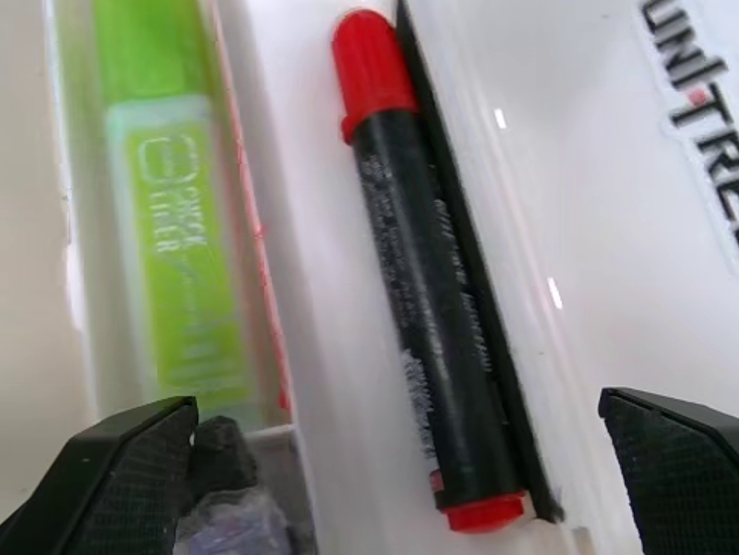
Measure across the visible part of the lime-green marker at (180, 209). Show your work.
Physical span ≈ 2.4 cm
Opposite edges: (118, 219), (225, 203)
Span in the image = √((225 − 118)² + (219 − 203)²) = 108 px
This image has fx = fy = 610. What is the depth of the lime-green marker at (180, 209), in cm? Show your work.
Distance = focal length × physical span / span in the image = 610 × 2.4 / 108 = 13.6 cm
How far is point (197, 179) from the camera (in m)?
0.13
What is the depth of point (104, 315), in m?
0.14
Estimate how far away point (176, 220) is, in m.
0.13
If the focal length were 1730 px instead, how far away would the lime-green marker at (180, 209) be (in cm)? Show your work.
Distance = focal length × physical span / span in the image = 1730 × 2.4 / 108 = 38.4 cm
